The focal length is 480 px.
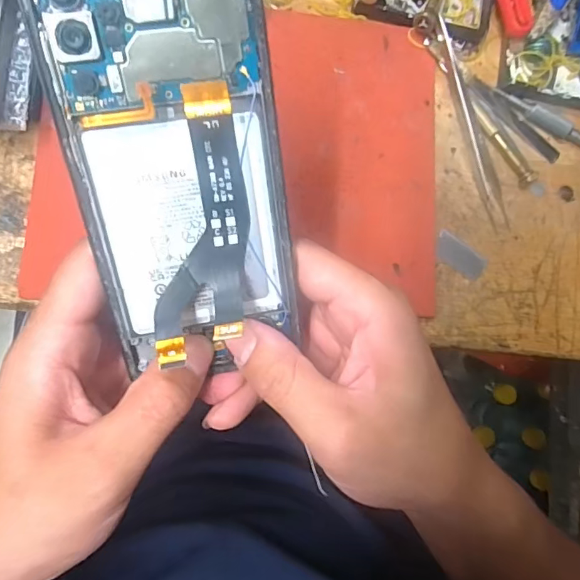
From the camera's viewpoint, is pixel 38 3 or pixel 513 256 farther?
pixel 513 256

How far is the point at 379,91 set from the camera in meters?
0.318

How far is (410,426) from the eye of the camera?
184 millimetres

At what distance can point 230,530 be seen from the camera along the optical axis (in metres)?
0.327

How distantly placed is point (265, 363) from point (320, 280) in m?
0.040

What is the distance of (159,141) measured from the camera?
168 millimetres

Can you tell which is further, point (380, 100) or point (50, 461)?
point (380, 100)

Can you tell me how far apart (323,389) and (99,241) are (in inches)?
4.00

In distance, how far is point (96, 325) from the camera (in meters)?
0.202

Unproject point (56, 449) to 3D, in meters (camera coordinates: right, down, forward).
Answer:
(-0.082, 0.056, 0.176)

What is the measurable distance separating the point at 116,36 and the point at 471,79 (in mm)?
263

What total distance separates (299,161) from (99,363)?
17.6 cm

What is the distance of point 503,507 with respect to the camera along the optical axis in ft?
0.687

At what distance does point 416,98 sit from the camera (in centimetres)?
31.9

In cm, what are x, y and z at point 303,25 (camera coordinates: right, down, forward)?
(0.9, -18.0, 31.2)

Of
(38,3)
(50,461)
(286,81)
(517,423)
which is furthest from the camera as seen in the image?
(517,423)

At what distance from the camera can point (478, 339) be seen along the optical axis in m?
0.322

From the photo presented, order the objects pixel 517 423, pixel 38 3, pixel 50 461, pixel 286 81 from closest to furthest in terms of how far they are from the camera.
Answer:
pixel 38 3, pixel 50 461, pixel 286 81, pixel 517 423

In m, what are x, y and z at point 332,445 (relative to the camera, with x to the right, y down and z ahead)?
(0.016, 0.057, 0.180)

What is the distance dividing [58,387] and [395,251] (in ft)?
0.692

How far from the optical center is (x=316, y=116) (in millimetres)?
311

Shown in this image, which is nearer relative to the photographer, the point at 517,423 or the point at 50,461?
the point at 50,461

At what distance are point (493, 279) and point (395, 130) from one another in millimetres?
123
